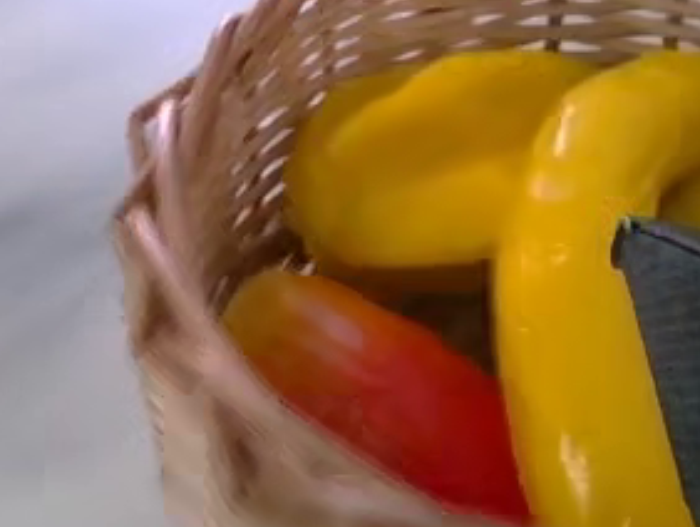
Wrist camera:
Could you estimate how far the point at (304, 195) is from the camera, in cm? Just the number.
25.3

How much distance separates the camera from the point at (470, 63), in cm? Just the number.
25.8

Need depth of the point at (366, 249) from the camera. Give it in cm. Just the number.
24.9

